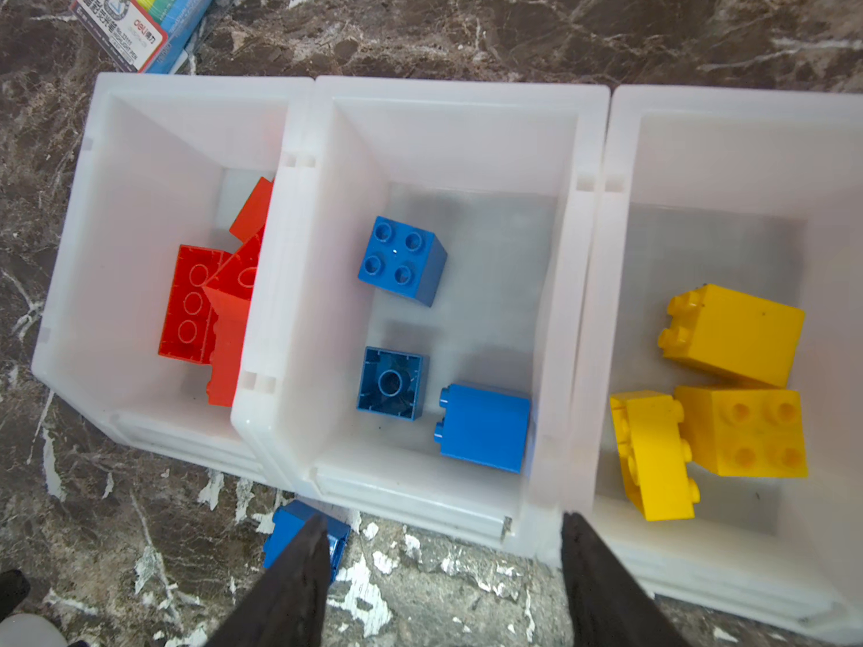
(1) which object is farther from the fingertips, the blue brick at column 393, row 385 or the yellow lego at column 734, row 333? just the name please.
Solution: yellow lego
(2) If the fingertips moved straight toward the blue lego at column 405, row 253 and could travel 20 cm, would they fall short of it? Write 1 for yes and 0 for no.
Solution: 0
